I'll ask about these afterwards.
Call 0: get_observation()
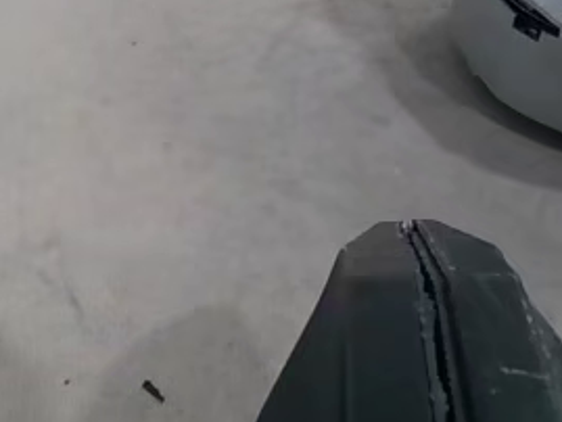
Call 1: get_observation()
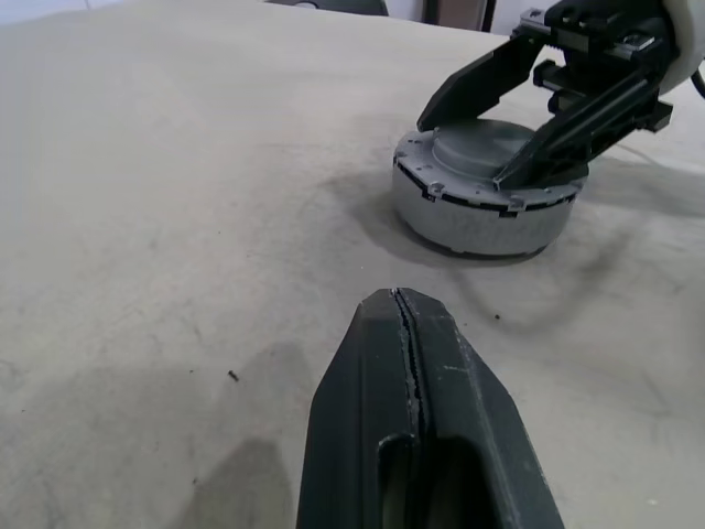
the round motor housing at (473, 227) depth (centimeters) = 18
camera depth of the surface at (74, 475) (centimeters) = 11
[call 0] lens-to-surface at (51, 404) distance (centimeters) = 13
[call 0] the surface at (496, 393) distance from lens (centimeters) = 6
